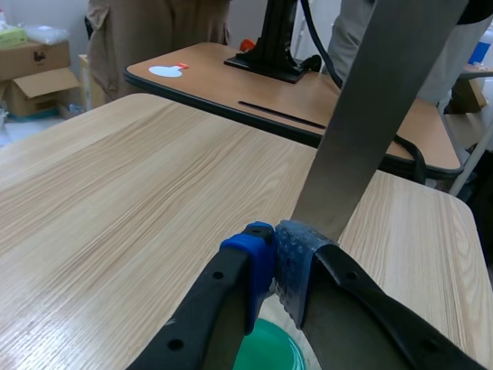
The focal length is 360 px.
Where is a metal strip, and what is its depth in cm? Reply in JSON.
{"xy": [406, 33], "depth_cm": 13.4}
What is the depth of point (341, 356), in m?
0.09
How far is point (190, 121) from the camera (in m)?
0.59
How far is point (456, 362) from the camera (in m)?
0.06
